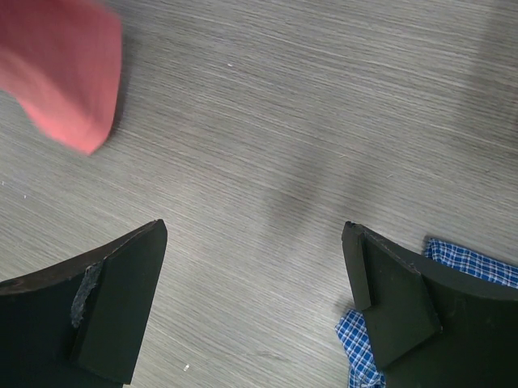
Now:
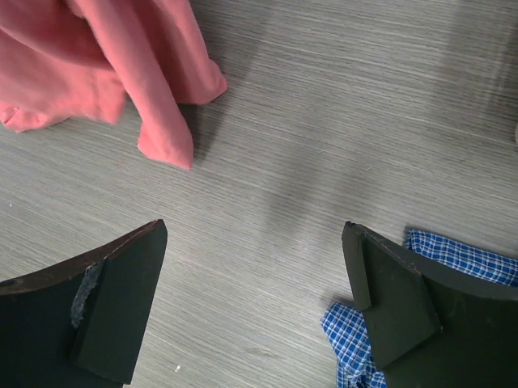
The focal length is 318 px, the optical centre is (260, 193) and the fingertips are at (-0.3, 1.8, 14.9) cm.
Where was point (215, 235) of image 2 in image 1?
[230, 236]
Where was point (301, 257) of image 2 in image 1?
[317, 262]
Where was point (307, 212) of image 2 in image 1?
[325, 216]
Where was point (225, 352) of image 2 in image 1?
[235, 353]
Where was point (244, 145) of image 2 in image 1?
[264, 146]
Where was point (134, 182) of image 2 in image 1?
[150, 179]
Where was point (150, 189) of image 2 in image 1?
[166, 187]
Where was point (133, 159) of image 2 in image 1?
[150, 156]
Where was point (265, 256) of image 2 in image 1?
[280, 259]
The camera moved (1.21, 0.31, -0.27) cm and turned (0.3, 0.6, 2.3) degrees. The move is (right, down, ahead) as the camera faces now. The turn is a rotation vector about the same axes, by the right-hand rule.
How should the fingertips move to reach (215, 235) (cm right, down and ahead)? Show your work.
In image 1: (230, 236)
Lens distortion: small
Without the rotation = (230, 236) rotated by (-0.3, -0.6, -2.3) degrees = (228, 239)
Shift in x = 228 - 215 = 13 px
Pixels from centre = 228 - 260 = -32 px
Depth = (focal length * move right - pixels from centre * move ahead) / shift = (318 * 1.21 - (-32) * (-0.27)) / 13 = (384.78 - 8.64) / 13 = 376.14 / 13 = 28.9 cm
Right of the camera = (x - centre x) * depth / focal length = (215 - 260) * 28.9 / 318 = -4.1 cm
Down from the camera = (y - centre y) * depth / focal length = (235 - 193) * 28.9 / 318 = 3.8 cm
From the fingertips = (right, down, depth) - fingertips = (-4.1, 3.8, 28.9) - (-0.3, 1.8, 14.9) = (-3.8, 2.0, 14.0) cm
If I closed now, would that point be between the fingertips? no
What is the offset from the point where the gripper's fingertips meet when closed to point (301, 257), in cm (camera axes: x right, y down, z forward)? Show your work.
In image 1: (317, 262)
Lens distortion: small
Without the rotation = (317, 262) rotated by (-0.3, -0.6, -2.3) degrees = (316, 261)
Shift in x = 316 - 301 = 15 px
Pixels from centre = 316 - 260 = 56 px
Depth = (focal length * move right - pixels from centre * move ahead) / shift = (318 * 1.21 - 56 * (-0.27)) / 15 = (384.78 - (-15.12)) / 15 = 399.9 / 15 = 26.7 cm
Right of the camera = (x - centre x) * depth / focal length = (301 - 260) * 26.7 / 318 = 3.4 cm
Down from the camera = (y - centre y) * depth / focal length = (257 - 193) * 26.7 / 318 = 5.4 cm
From the fingertips = (right, down, depth) - fingertips = (3.4, 5.4, 26.7) - (-0.3, 1.8, 14.9) = (3.7, 3.6, 11.8) cm
If I closed now, would that point be between the fingertips? no
